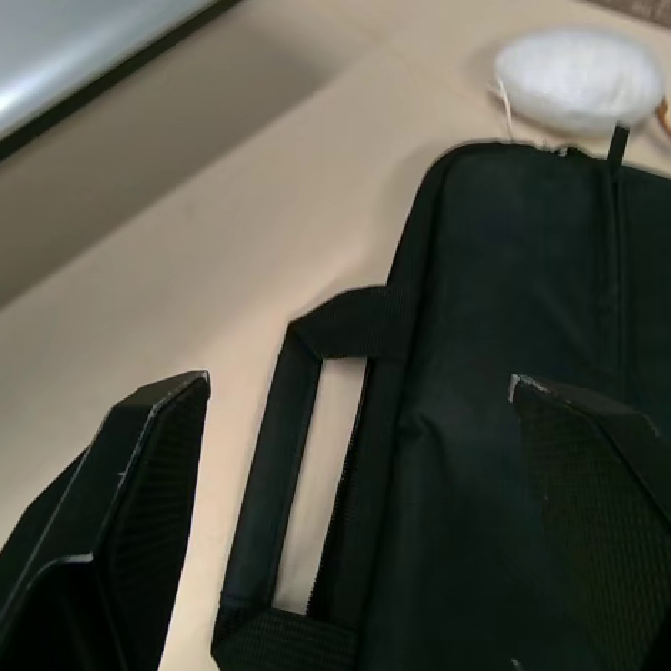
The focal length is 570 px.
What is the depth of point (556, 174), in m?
0.27
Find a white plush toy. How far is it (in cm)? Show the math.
Position in the image: (577, 79)
Edge pixels: (496, 68), (664, 93)
Apparent size = sqrt((664 - 496)^2 + (93 - 68)^2) = 170 px
True size: about 10.0 cm
Distance = focal length * true size / apparent size = 570 * 10.0 / 170 = 33.5 cm
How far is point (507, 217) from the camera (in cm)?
25.3
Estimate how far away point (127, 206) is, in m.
0.26
